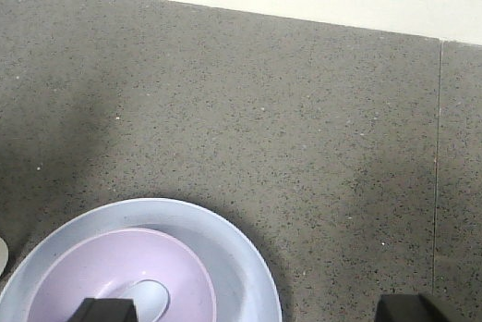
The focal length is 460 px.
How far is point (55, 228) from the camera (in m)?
0.423
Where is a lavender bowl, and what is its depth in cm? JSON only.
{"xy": [103, 264], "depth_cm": 37.1}
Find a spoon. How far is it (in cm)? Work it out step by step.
Pixel: (149, 295)
Edge pixels: (137, 282), (157, 319)
Size in pixels = sqrt((157 - 137)**2 + (319 - 282)**2) = 42 px
True size ~ 3.6 cm
Depth = focal length * true size / size in pixels = 460 * 3.6 / 42 = 39.4 cm
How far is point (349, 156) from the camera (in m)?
0.461
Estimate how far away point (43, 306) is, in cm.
33.8
